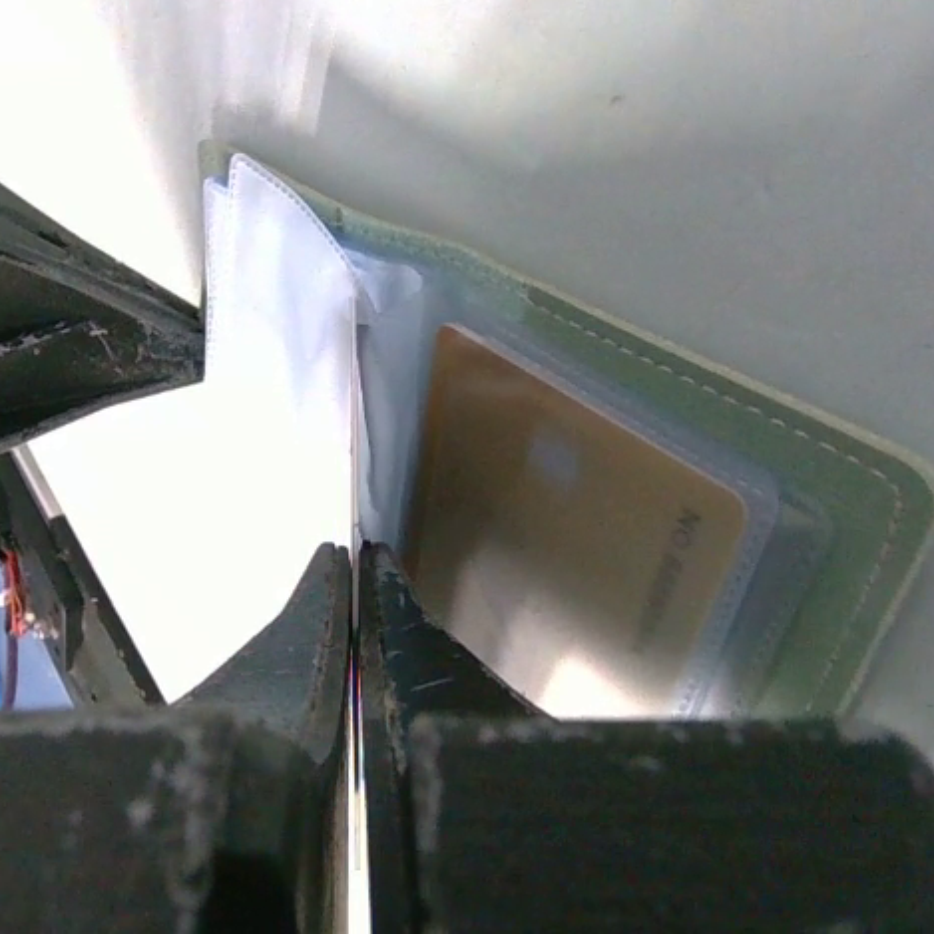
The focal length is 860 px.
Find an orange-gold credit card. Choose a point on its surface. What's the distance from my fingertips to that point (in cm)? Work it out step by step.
Where the fingertips would meet: at (356, 558), depth ≈ 14.9 cm
Orange-gold credit card: at (572, 534), depth ≈ 13.3 cm
Forward = object depth - fingertip depth = 13.3 - 14.9 = -1.6 cm
Right of the fingertips ≈ 3.4 cm
Down from the fingertips ≈ -0.5 cm
Total distance = √(forward² + right² + down²) = √((-1.6)² + 3.4² + (-0.5)²) = 3.8 cm
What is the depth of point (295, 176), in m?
0.168
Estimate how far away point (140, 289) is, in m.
0.195
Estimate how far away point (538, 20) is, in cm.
11.3
